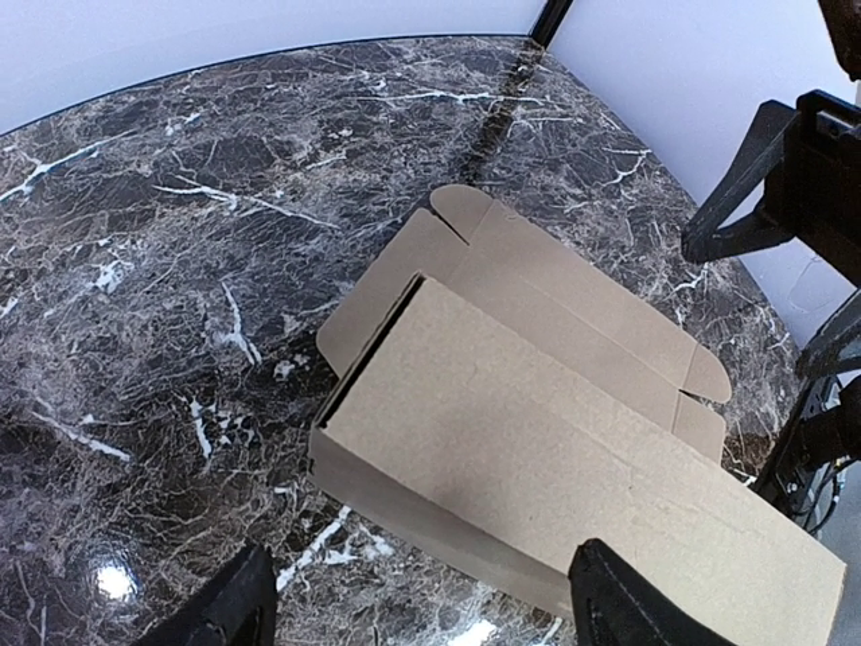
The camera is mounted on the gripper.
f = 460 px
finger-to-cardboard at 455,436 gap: 1.7 inches
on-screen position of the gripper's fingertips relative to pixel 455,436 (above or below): below
